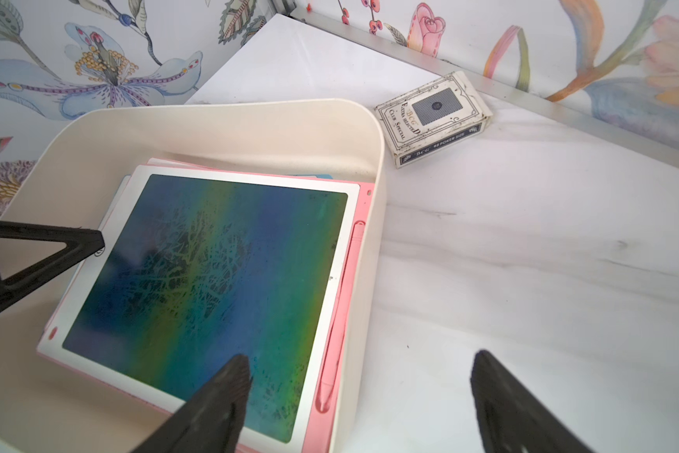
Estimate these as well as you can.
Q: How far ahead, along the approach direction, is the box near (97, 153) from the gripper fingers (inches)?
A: 8.9 in
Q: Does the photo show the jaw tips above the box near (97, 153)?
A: no
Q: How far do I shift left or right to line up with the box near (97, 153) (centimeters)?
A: 29.2 cm to the left
